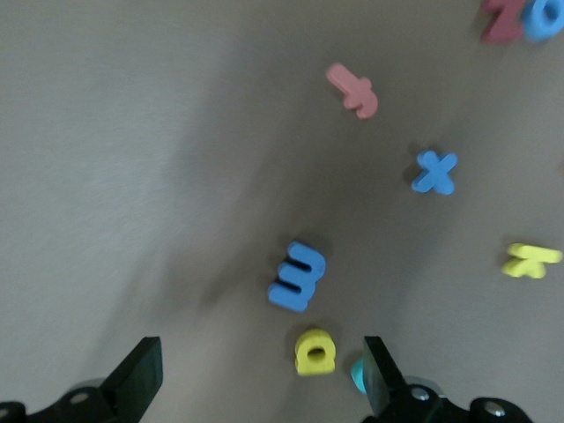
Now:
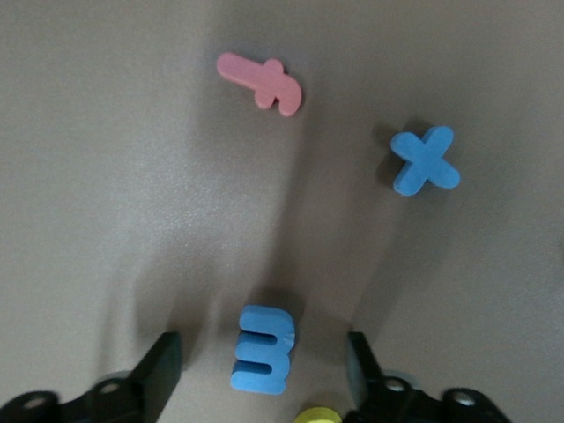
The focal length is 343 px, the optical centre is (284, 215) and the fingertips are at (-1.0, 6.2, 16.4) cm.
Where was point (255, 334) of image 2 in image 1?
[296, 264]
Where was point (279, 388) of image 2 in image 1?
[302, 306]
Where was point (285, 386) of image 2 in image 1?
[306, 306]
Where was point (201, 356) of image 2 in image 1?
[248, 274]
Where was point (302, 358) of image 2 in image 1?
[321, 289]
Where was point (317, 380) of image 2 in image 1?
[326, 309]
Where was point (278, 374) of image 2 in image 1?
[304, 296]
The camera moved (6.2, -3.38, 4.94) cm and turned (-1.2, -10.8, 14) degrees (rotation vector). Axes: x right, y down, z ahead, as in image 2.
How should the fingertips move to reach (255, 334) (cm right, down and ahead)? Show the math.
In image 1: (296, 264)
Lens distortion: small
With the camera's turn undone = (296, 264) rotated by (1.2, 10.8, -14) degrees = (372, 246)
Parallax in x = 372 − 255 = 117 px
Pixels from centre = 372 − 284 = 88 px
Depth = (focal length × move right − pixels from centre × move ahead) / parallax = (343 × 6.2 − 88 × 4.94) / 117 = (2126.6 − 434.72) / 117 = 1691.88 / 117 = 14.5 cm
Right of the camera = (x − centre x) × depth / focal length = (255 − 284) × 14.5 / 343 = -1.2 cm
Down from the camera = (y − centre y) × depth / focal length = (334 − 215) × 14.5 / 343 = 5.0 cm
Offset = (right, down, depth) − fingertips = (-1.2, 5.0, 14.5) − (-1.0, 6.2, 16.4) = (-0.2, -1.2, -1.9) cm
Between the fingers? maybe
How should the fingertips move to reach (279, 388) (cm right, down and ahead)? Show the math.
In image 1: (302, 306)
Lens distortion: small
With the camera's turn undone = (302, 306) rotated by (1.2, 10.8, -14) degrees = (389, 286)
Parallax in x = 389 − 279 = 110 px
Pixels from centre = 389 − 284 = 105 px
Depth = (focal length × move right − pixels from centre × move ahead) / parallax = (343 × 6.2 − 105 × 4.94) / 110 = (2126.6 − 518.7) / 110 = 1607.9 / 110 = 14.6 cm
Right of the camera = (x − centre x) × depth / focal length = (279 − 284) × 14.6 / 343 = -0.2 cm
Down from the camera = (y − centre y) × depth / focal length = (388 − 215) × 14.6 / 343 = 7.4 cm
Offset = (right, down, depth) − fingertips = (-0.2, 7.4, 14.6) − (-1.0, 6.2, 16.4) = (0.8, 1.2, -1.8) cm
Between the fingers? maybe
